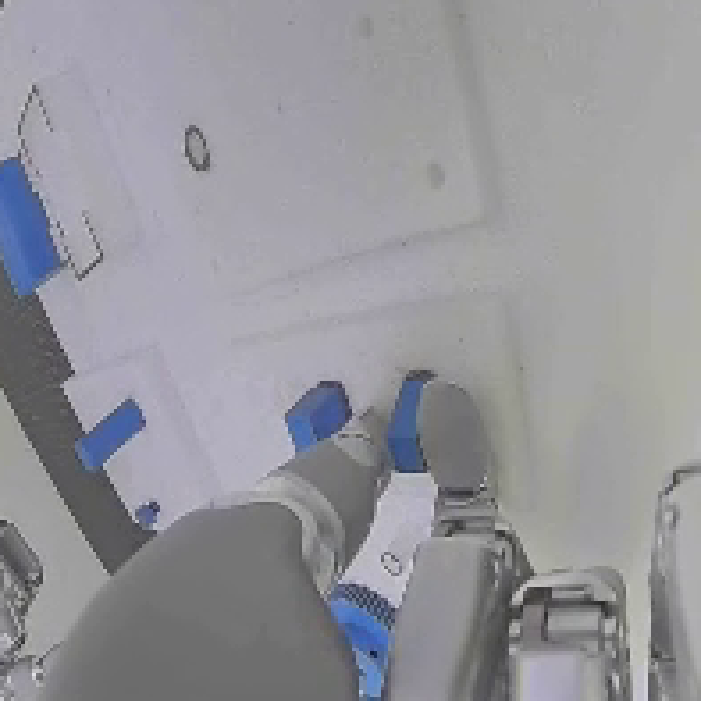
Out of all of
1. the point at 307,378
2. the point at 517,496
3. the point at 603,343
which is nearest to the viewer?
the point at 603,343

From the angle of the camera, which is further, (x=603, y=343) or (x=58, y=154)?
(x=58, y=154)

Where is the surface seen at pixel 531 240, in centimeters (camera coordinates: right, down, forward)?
(3.9, -2.1, 10.4)

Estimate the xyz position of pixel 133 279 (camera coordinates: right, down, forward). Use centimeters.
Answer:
(-10.1, -3.1, 21.9)

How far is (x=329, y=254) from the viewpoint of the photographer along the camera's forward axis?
5.29 inches

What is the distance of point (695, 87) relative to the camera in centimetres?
7.4

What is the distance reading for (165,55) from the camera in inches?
5.72

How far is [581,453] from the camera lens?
0.114 meters

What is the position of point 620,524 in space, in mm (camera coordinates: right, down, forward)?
(74, 34, 114)

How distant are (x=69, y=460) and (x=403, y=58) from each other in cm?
52.2

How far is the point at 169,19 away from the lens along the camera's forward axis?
13.9 cm

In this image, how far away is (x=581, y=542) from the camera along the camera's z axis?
12.4cm

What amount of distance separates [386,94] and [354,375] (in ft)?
0.218

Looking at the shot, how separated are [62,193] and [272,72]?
0.417 ft

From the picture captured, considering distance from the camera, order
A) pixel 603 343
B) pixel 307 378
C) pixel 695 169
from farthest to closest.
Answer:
pixel 307 378
pixel 603 343
pixel 695 169

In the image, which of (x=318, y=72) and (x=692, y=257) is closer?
(x=692, y=257)

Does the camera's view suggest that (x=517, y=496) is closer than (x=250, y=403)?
Yes

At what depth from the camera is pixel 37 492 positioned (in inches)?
50.95

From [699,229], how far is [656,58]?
2.8 cm

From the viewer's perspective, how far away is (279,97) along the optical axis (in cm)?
12.5

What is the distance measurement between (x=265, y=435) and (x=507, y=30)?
0.151 metres

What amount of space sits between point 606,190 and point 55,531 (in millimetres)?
1630

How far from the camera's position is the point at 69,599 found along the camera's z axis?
1301mm
